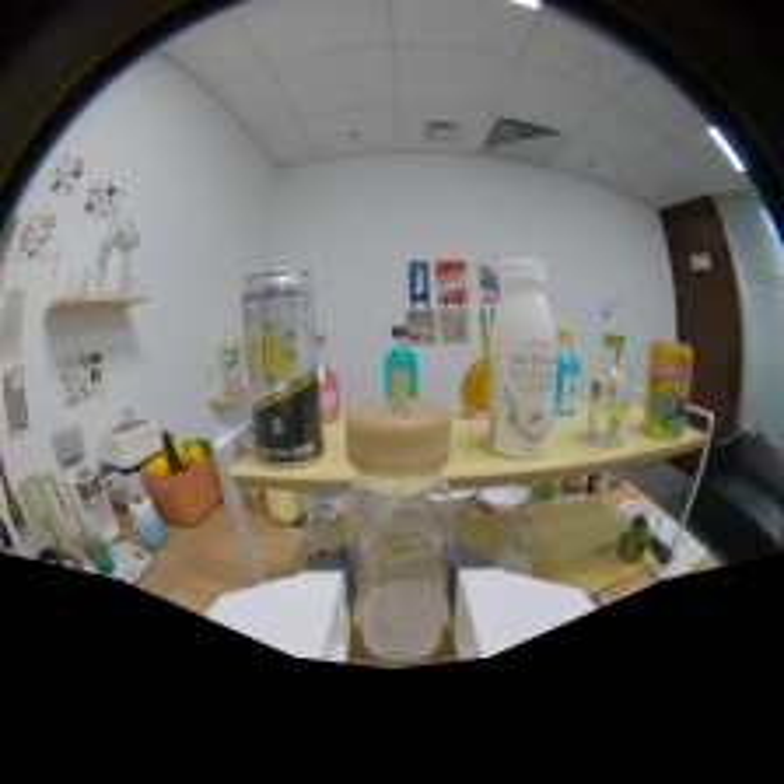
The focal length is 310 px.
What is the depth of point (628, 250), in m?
1.787
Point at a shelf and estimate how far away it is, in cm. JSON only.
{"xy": [579, 460], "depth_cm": 19.8}
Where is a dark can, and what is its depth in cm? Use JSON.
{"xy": [281, 365], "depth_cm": 19.8}
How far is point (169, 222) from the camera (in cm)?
83.1
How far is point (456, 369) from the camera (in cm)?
204.7
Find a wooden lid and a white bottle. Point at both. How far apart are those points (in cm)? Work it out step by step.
Wooden lid: pixel (400, 439), depth ≈ 8.4 cm
White bottle: pixel (523, 358), depth ≈ 19.6 cm
Difference across the image ≈ 9.5 cm
Depth difference = 19.6 - 8.4 = 11.2 cm
Distance = sqrt(difference across the image^2 + depth difference^2) = sqrt(9.5^2 + 11.2^2) = 14.7 cm
